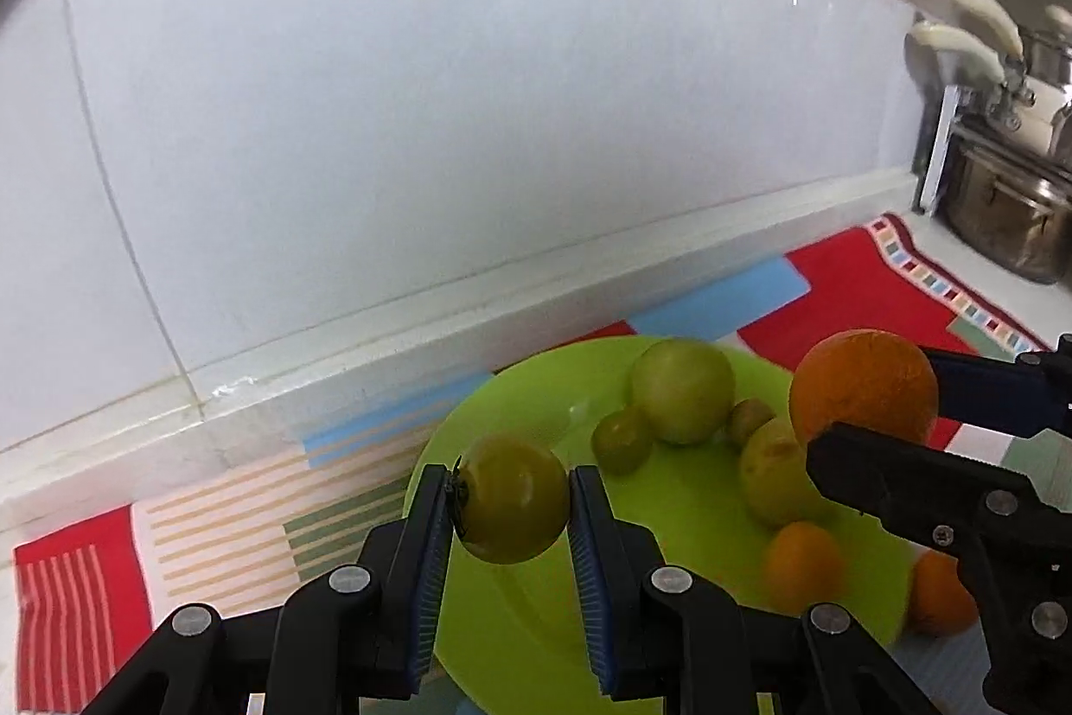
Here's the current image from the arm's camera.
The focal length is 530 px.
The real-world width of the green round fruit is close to 2.2cm.
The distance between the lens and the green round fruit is 10.3cm.
